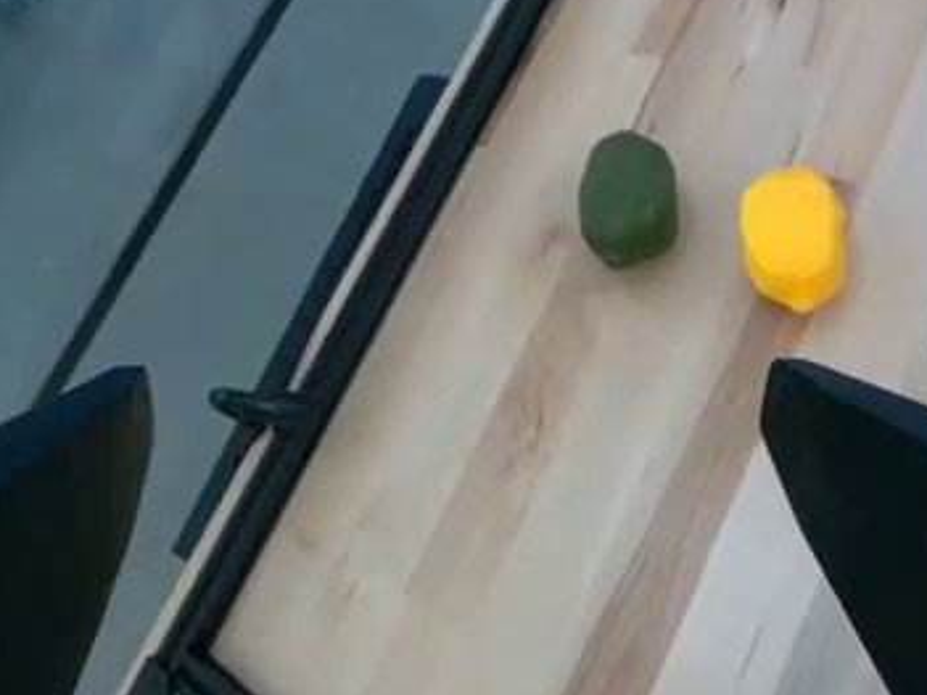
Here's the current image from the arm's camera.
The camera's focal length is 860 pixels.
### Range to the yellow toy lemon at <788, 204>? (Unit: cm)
Seen from the camera, the yellow toy lemon at <788, 204> lies at a depth of 39.7 centimetres.

